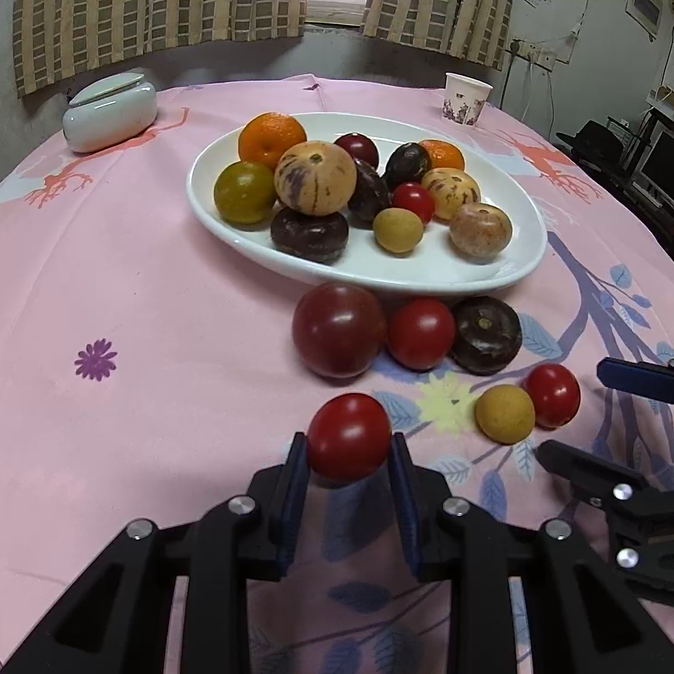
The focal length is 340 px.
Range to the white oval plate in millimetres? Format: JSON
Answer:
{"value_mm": 196}
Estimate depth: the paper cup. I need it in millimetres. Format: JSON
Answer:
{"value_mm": 378}
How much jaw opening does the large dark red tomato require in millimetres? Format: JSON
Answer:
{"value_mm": 38}
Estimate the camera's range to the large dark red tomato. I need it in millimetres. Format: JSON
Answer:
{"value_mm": 130}
